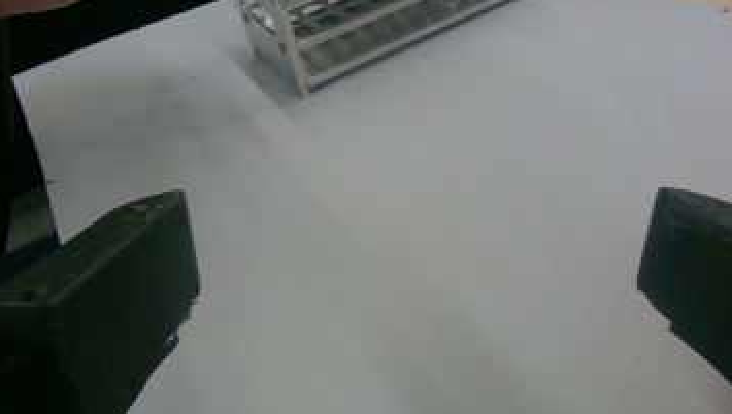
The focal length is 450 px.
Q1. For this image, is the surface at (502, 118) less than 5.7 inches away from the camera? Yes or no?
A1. No

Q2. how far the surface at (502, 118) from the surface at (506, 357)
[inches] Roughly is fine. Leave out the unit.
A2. 7

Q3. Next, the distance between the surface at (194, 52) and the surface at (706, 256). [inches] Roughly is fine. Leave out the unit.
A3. 17

